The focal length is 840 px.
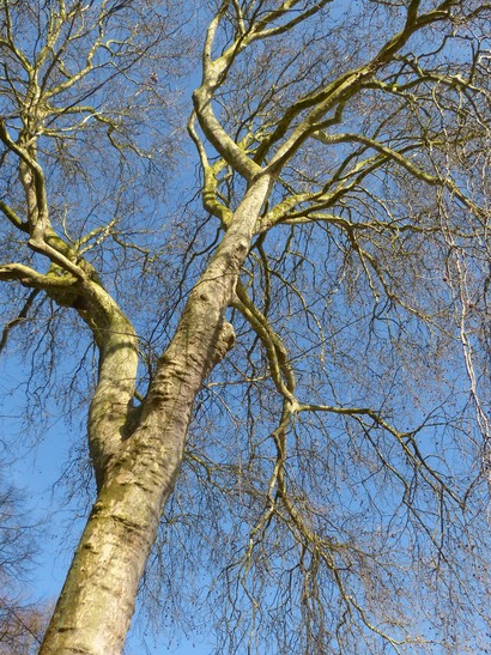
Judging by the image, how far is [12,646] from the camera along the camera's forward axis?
1333 cm

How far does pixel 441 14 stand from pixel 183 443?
2994 mm

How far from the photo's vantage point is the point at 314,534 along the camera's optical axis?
261 inches

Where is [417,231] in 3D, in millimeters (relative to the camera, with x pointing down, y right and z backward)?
(-825, 1491, -7340)

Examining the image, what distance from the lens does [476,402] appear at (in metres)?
3.28

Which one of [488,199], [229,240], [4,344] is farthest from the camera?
[4,344]

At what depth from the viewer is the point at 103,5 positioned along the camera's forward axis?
7.91 meters

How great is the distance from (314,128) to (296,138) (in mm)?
179

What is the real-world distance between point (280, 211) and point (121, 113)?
219 cm

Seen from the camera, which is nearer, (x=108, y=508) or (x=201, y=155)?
(x=108, y=508)

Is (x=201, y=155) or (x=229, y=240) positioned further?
(x=201, y=155)

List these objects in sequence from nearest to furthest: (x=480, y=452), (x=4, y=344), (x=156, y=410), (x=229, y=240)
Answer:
(x=480, y=452) < (x=156, y=410) < (x=229, y=240) < (x=4, y=344)

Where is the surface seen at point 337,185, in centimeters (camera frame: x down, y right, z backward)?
(-135, 88, -814)

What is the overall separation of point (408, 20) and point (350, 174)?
2046 millimetres

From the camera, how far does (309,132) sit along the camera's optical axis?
6.36 m

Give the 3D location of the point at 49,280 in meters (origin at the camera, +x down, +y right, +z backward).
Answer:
(-0.33, -1.40, -6.10)

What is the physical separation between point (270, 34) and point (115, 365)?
377cm

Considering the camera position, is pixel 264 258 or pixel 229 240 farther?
pixel 264 258

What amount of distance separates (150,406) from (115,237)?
3727mm

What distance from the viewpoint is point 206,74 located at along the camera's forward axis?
7.55 meters

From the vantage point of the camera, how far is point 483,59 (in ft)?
14.8

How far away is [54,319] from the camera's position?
26.1ft

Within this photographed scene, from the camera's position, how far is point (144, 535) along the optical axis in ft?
14.3
